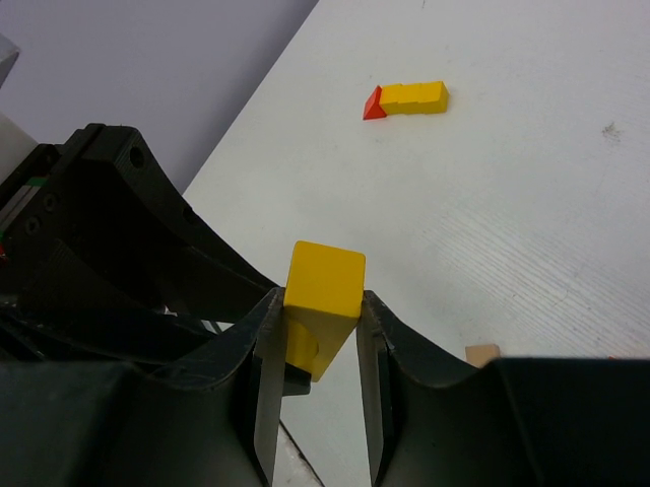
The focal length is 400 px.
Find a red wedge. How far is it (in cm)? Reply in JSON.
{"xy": [373, 105], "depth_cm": 48.4}
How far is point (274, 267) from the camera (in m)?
0.526
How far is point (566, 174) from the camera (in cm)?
36.6
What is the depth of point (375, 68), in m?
0.529
